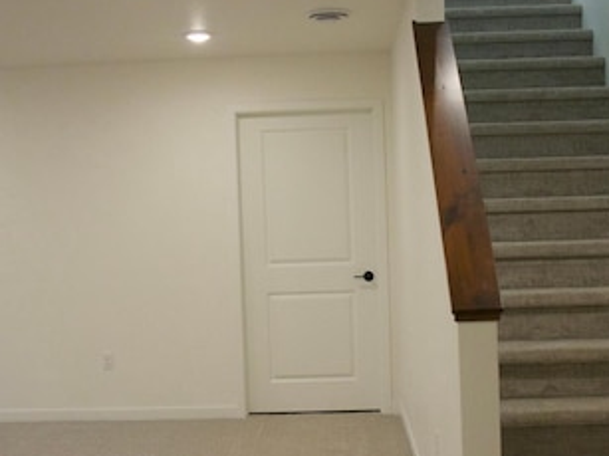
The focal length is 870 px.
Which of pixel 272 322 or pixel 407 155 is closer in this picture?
pixel 407 155

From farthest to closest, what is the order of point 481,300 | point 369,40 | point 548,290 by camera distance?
point 369,40, point 548,290, point 481,300

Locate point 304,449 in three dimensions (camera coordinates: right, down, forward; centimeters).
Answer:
(0, 120, 468)

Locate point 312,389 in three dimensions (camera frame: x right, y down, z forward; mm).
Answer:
(50, 1031, 5495)

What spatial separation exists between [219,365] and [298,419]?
1.98 feet

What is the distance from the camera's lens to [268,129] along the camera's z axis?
18.1 ft

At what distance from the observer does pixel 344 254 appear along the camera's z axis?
5490 millimetres

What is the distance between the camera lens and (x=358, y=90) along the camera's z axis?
541 cm

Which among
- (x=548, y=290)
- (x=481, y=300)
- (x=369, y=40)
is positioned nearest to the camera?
(x=481, y=300)

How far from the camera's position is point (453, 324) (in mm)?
2651

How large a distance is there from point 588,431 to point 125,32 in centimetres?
304

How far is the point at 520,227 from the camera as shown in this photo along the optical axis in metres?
3.87

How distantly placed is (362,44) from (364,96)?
1.15 ft

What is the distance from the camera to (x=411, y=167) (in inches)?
156

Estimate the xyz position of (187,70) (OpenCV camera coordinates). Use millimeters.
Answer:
(-731, -979, 5467)

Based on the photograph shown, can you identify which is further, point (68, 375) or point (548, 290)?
point (68, 375)

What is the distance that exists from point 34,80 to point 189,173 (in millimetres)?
1158

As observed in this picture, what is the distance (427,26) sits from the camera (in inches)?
138

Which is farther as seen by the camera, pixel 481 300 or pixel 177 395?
pixel 177 395

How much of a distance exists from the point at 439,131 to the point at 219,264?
2739 mm

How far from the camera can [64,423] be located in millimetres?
5449

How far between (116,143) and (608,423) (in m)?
3.55
